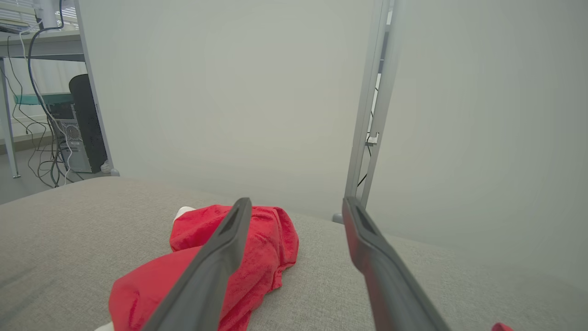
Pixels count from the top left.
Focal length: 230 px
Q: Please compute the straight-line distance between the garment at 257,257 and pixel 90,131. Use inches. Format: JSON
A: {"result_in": 60.0}
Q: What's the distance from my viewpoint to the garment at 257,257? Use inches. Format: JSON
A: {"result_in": 8.5}
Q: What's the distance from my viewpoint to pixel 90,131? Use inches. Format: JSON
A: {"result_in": 48.8}
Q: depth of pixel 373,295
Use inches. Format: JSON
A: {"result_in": 2.7}
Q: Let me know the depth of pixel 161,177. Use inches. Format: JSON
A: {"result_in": 34.9}
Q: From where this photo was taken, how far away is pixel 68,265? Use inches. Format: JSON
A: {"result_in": 10.7}
